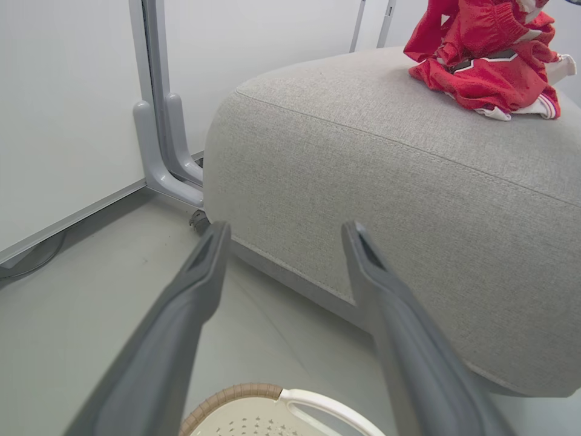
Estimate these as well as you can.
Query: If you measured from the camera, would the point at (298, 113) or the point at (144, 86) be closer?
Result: point at (298, 113)
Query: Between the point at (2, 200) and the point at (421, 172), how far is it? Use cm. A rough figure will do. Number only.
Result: 57
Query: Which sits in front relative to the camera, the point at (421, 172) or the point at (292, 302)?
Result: point at (421, 172)
